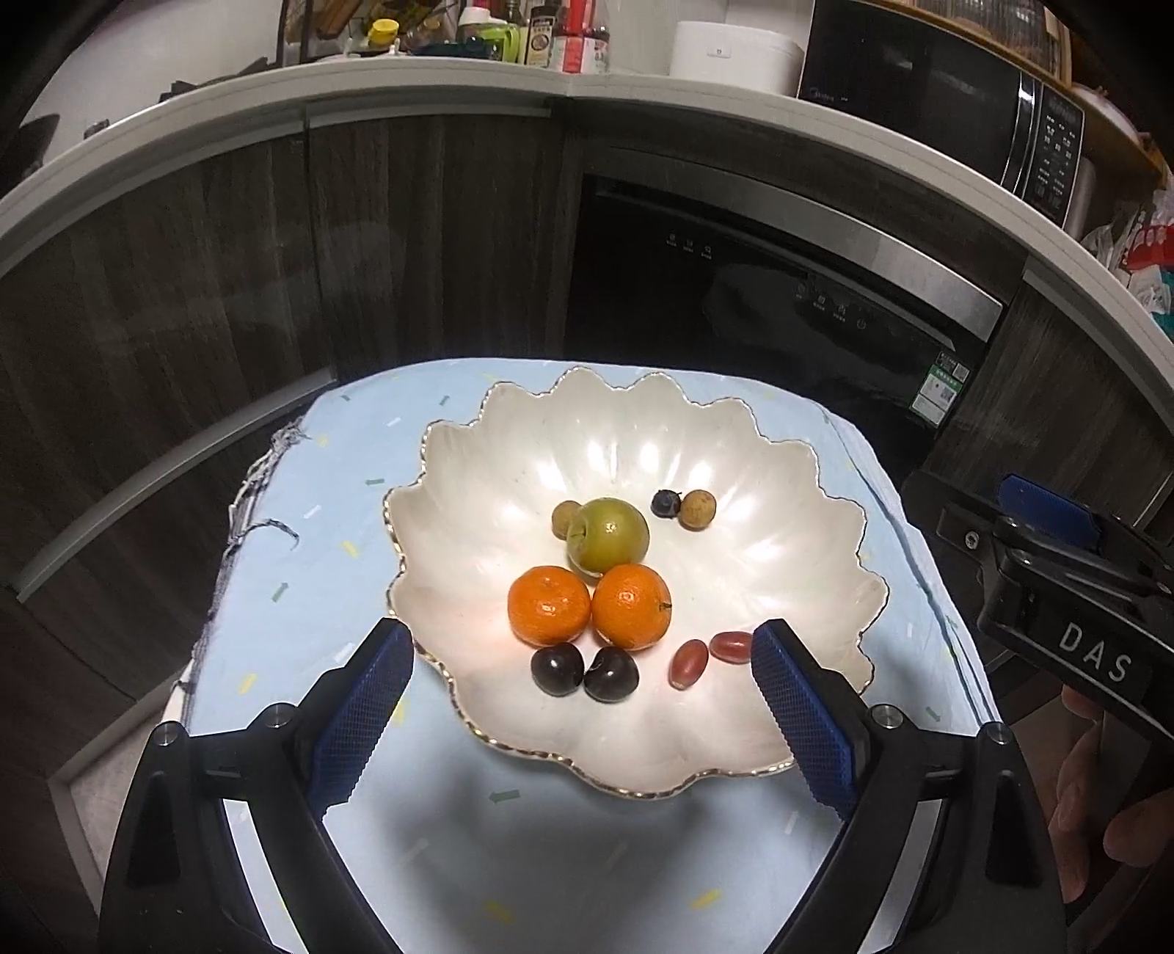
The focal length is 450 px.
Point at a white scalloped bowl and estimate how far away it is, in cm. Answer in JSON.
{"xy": [470, 525], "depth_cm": 27.0}
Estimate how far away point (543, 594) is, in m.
0.22
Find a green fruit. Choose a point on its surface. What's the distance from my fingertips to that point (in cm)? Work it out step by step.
Where the fingertips would meet: pixel (578, 619), depth: about 13.1 cm
Green fruit: pixel (609, 531), depth: about 24.6 cm
Ahead = object depth - fingertip depth = 24.6 - 13.1 = 11.5 cm
Right of the fingertips: about 1.7 cm
Down from the fingertips: about -1.9 cm
Total distance = sqrt(ahead^2 + right^2 + down^2) = sqrt(11.5^2 + 1.7^2 + (-1.9)^2) = 11.8 cm
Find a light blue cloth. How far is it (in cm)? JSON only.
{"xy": [564, 866], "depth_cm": 16.1}
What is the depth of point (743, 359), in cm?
55.1
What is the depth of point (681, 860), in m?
0.17
